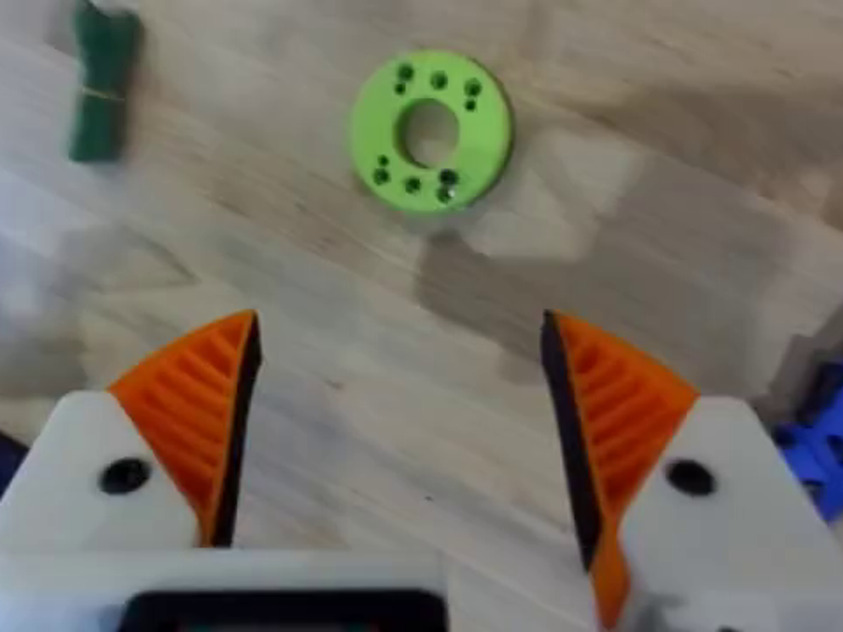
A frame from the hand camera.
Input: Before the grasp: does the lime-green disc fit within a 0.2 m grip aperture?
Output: Yes.
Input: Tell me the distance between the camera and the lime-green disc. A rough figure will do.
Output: 0.35 m.
